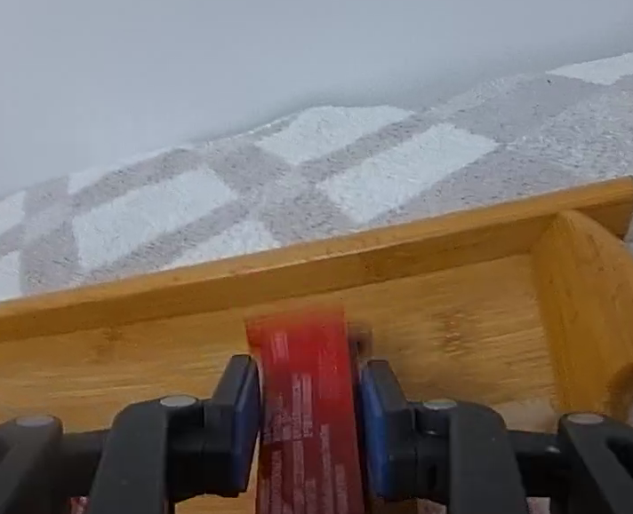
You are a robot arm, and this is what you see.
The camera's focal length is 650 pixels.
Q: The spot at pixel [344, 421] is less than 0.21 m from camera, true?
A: Yes
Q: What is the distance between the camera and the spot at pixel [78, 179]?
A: 0.478 m
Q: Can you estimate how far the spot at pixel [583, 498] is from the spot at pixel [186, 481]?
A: 0.058 m
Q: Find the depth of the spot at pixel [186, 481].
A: 0.097 m
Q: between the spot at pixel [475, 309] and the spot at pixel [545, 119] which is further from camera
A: The spot at pixel [545, 119]
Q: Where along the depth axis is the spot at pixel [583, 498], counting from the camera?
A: 0.077 m
